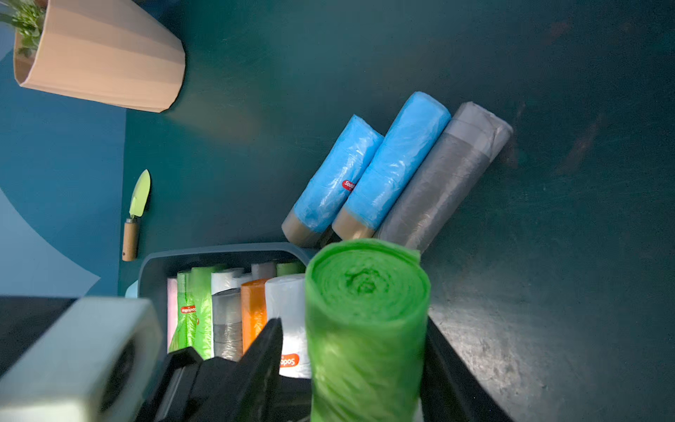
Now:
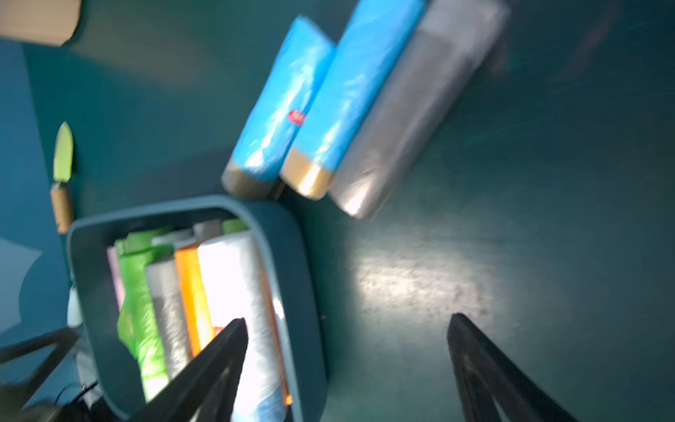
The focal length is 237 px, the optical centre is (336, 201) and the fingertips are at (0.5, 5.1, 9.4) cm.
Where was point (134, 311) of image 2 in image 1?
[186, 336]
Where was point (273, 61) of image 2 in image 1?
[333, 144]
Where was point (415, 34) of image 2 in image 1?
[443, 136]
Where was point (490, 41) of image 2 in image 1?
[501, 145]
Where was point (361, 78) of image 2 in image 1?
[402, 162]
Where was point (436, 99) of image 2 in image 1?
[461, 182]
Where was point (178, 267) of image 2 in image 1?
[242, 299]
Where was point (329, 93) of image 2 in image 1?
[376, 170]
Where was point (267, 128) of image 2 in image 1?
[324, 192]
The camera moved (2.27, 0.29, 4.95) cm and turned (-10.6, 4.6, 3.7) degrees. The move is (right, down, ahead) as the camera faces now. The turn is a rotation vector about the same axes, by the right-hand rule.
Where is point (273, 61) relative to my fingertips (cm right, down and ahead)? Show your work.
Same point in image 1: (333, 144)
Lens distortion: small, but non-square pixels can throw off triangulation
Depth: about 23.4 cm
Right of the camera: about -6.2 cm
Down from the camera: about -12.9 cm
Offset = (right, down, depth) - fingertips = (-6.2, -12.9, 23.4) - (0.5, 5.1, 9.4) = (-6.7, -18.0, 14.0) cm
Would closing now pinch that exact spot? no
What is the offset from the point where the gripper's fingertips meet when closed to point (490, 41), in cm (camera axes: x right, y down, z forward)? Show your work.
Same point in image 1: (501, 145)
Lens distortion: small, but non-square pixels can throw off triangulation
Depth: about 14.0 cm
Right of the camera: about 9.2 cm
Down from the camera: about -8.9 cm
Offset = (right, down, depth) - fingertips = (9.2, -8.9, 14.0) - (0.5, 5.1, 9.4) = (8.7, -14.0, 4.6) cm
Would closing now pinch that exact spot? no
